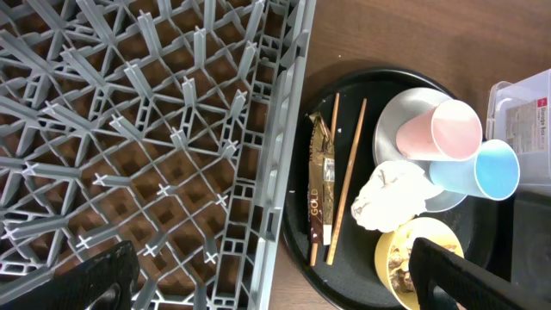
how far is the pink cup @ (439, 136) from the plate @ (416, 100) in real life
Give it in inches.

3.8 in

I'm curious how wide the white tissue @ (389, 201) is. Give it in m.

0.073 m

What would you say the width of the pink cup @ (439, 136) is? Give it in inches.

2.7 in

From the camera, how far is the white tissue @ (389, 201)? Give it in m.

0.354 m

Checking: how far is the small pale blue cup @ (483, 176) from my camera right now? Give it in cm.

36.6 cm

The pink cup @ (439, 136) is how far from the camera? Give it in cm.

34.2 cm

